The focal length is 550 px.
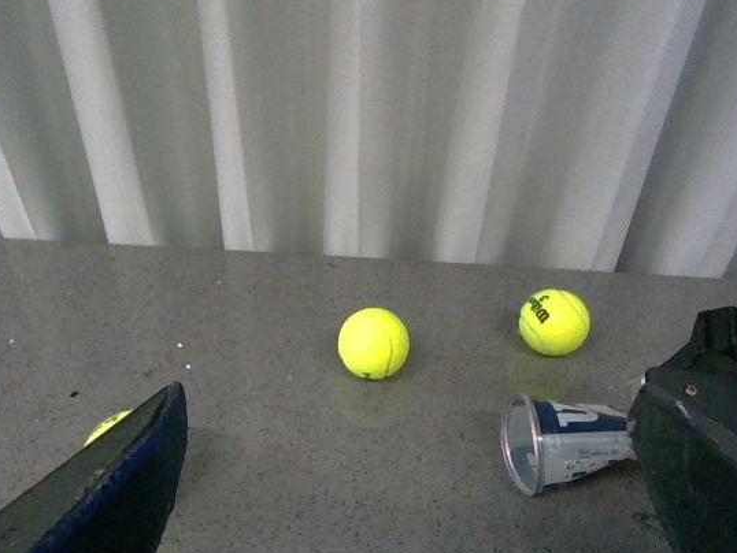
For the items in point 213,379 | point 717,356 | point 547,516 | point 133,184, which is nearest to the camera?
point 717,356

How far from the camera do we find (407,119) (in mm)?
663

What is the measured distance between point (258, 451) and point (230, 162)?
0.369 meters

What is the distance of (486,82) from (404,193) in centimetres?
16.8

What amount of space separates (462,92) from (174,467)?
0.611 m

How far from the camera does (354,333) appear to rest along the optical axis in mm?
504

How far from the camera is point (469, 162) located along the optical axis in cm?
66.9

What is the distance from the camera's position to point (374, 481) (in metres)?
0.423

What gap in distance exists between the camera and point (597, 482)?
43.6 centimetres

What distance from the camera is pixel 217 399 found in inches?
19.34

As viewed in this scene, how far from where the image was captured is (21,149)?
2.221ft

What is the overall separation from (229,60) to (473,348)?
1.338ft

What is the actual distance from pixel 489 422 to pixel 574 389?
0.346 feet

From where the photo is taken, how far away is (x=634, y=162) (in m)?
0.664

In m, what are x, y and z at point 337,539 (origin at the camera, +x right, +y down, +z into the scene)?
(-0.022, 0.185, 0.376)

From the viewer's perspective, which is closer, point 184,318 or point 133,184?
point 184,318

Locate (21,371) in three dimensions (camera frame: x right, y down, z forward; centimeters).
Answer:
(-33.1, 9.1, 50.7)

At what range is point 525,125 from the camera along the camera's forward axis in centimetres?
65.6

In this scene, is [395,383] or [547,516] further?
[395,383]

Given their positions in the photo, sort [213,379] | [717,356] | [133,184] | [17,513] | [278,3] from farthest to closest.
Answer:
1. [133,184]
2. [278,3]
3. [213,379]
4. [717,356]
5. [17,513]

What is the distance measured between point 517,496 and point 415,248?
0.401 meters

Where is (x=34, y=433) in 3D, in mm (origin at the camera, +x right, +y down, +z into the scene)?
(-278, 131, 442)
